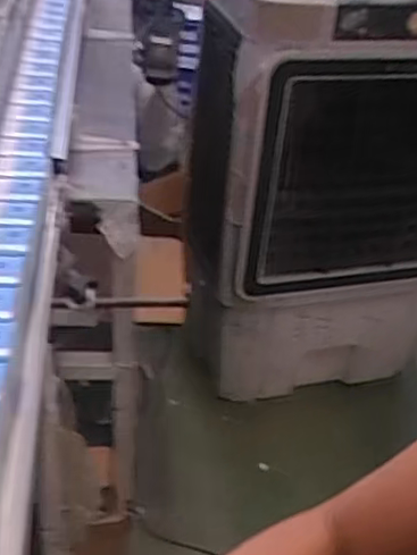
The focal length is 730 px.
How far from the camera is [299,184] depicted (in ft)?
5.35

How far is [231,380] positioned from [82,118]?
2.903ft

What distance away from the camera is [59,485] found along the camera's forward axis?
1089 mm

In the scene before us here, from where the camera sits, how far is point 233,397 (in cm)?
202.0

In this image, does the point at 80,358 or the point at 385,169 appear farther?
the point at 385,169

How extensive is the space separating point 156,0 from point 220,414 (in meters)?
1.21

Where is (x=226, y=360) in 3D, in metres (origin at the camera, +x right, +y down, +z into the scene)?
(0.048, 0.217, 1.896)

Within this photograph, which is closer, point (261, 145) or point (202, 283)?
point (261, 145)

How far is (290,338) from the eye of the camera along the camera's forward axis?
6.249ft

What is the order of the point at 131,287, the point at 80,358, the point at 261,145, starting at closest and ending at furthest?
the point at 80,358
the point at 261,145
the point at 131,287

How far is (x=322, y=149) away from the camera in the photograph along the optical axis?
1.59m

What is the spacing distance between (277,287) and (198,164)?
1.259 ft

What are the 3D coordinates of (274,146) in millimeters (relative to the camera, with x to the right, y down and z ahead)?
(137, -269, 1549)

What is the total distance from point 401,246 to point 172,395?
0.74 meters

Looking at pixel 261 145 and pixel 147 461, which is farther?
pixel 147 461

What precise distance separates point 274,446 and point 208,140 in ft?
2.78

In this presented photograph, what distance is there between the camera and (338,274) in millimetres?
1794

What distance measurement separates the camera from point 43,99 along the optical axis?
1257 millimetres

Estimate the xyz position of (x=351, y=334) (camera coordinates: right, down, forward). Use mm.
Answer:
(388, 154, 1966)

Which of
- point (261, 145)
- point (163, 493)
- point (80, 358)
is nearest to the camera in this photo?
point (80, 358)

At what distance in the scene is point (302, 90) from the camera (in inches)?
57.47

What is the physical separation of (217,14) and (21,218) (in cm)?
81.4

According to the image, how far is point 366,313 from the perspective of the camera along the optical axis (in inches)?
76.28
